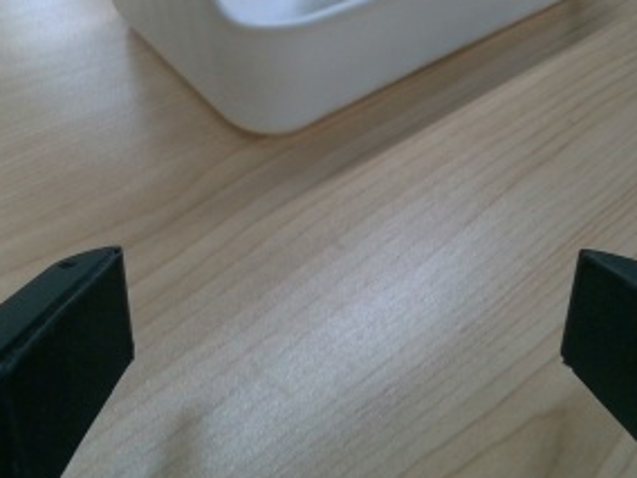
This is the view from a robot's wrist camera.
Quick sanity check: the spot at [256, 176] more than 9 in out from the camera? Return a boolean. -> False
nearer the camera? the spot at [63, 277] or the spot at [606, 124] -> spot at [63, 277]
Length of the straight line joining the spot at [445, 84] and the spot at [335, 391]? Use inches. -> 6
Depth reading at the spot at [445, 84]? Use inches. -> 8
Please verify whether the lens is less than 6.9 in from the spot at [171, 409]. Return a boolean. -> True
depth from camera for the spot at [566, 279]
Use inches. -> 6
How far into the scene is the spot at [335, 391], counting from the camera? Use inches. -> 5
